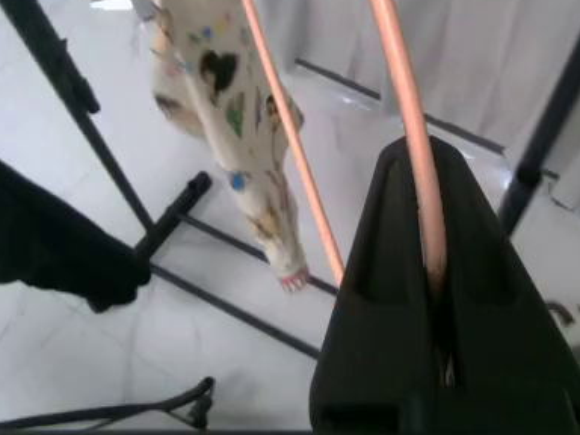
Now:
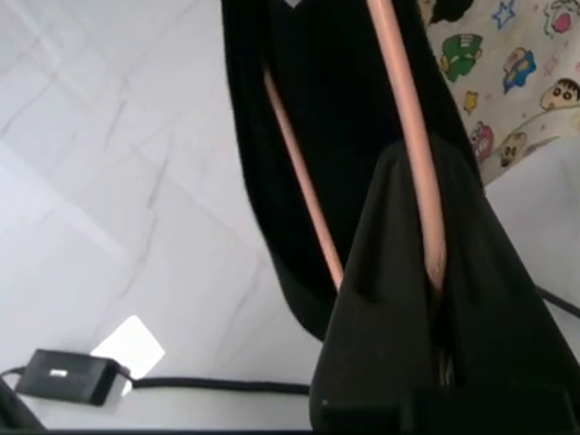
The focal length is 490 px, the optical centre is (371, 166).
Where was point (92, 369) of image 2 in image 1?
out of view
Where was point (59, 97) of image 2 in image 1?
out of view
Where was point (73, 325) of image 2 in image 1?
out of view
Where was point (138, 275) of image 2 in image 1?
out of view
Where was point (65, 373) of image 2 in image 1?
out of view
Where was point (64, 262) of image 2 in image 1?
out of view
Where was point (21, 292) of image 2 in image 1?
out of view
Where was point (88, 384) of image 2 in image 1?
out of view
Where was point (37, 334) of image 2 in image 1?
out of view
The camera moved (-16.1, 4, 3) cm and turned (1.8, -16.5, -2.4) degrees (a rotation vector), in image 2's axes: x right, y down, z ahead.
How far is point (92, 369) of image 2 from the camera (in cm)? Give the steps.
Same point in image 1: out of view, so can't triangulate
Estimated depth ≈ 108.5 cm
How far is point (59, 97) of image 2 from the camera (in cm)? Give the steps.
Same point in image 1: out of view, so can't triangulate
Estimated depth ≈ 176.7 cm
